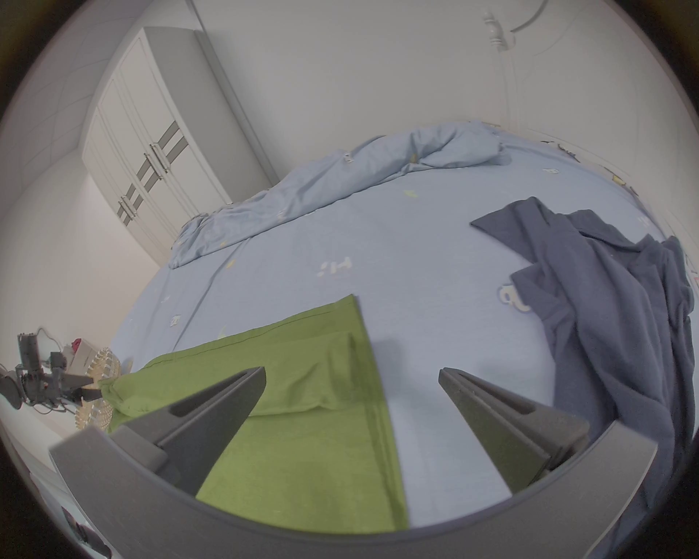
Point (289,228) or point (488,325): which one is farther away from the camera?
point (289,228)
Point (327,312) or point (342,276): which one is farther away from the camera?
point (342,276)
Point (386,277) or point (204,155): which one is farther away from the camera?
point (204,155)
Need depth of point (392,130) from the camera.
1.04 meters
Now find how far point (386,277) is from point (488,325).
0.12 meters
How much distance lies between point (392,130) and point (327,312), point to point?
1.36 meters
